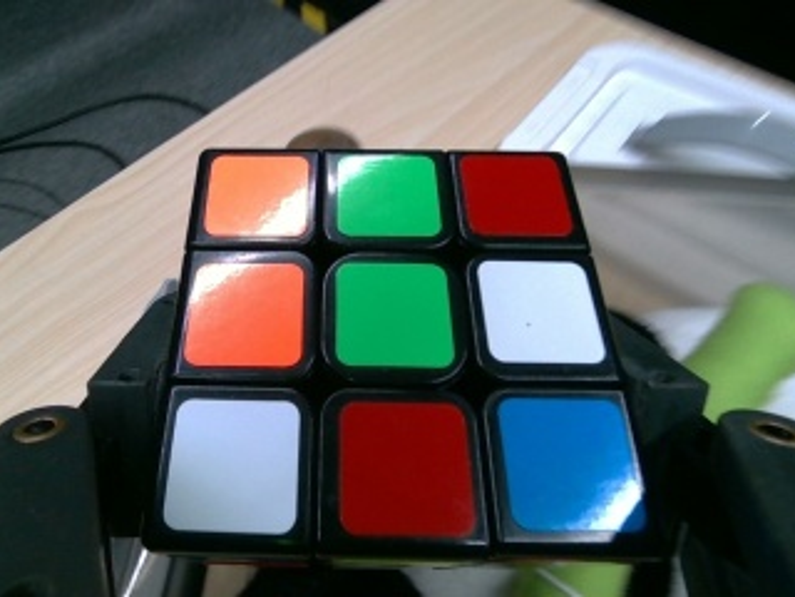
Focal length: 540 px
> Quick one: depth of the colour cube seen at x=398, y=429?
7 centimetres
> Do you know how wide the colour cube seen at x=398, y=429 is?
6 centimetres
